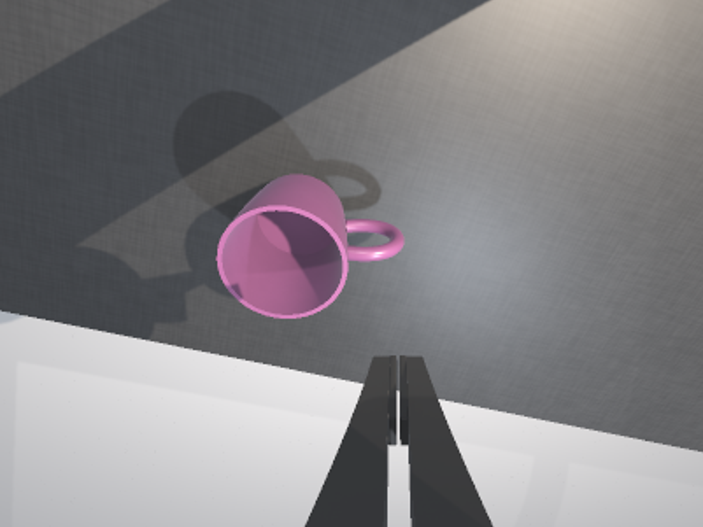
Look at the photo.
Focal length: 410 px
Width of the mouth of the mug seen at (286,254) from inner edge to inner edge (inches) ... 2.9
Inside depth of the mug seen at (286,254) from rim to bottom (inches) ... 3.1
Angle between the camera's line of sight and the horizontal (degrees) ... 61
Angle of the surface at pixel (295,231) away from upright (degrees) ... 90
